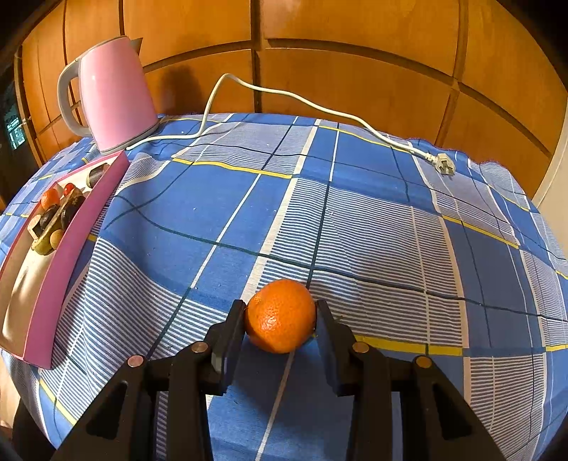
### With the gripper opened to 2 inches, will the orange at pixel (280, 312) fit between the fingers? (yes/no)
Yes

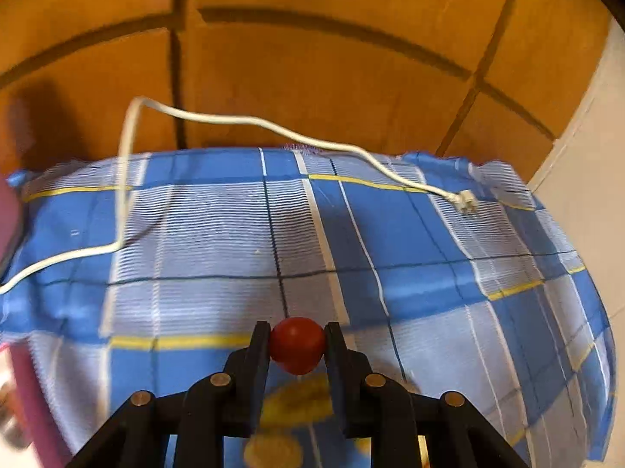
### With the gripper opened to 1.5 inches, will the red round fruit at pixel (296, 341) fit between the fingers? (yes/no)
Yes

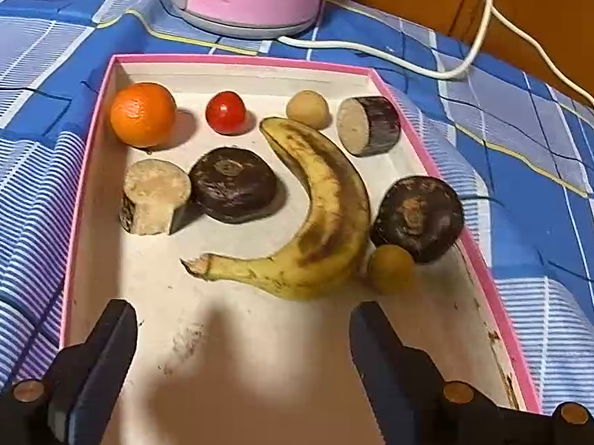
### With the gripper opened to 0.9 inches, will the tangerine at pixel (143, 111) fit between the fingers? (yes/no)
No

